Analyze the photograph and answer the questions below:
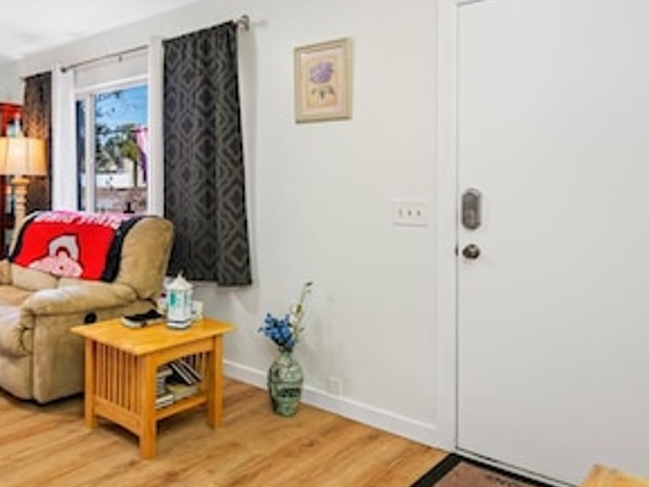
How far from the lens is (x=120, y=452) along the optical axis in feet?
8.06

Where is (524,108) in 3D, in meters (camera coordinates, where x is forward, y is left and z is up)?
(2.44, -0.74, 0.54)

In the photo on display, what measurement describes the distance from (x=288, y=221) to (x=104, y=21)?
2073 mm

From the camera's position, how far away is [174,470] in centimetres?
235

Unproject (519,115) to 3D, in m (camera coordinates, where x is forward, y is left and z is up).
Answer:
(2.45, -0.73, 0.51)

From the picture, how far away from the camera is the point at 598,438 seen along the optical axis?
243 centimetres

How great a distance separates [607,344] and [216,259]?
186 cm

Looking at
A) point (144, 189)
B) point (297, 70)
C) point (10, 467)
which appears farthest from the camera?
point (144, 189)

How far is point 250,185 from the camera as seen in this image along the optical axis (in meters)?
3.25

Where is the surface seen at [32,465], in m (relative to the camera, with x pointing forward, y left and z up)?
(2.27, 1.20, -0.91)

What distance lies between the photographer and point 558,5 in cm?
234

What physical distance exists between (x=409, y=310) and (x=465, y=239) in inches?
16.4

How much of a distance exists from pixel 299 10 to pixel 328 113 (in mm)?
591

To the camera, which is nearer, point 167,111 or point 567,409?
point 567,409

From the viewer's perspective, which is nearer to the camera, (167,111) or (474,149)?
(474,149)

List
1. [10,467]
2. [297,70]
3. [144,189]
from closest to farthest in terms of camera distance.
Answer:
[10,467] < [297,70] < [144,189]

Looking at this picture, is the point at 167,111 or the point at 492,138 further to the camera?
the point at 167,111

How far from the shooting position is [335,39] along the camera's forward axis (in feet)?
9.38

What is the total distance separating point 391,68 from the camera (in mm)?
2714

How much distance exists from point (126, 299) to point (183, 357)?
0.62 m

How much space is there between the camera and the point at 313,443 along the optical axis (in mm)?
2700

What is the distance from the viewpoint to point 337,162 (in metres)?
2.92

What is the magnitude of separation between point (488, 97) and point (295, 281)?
4.27 feet
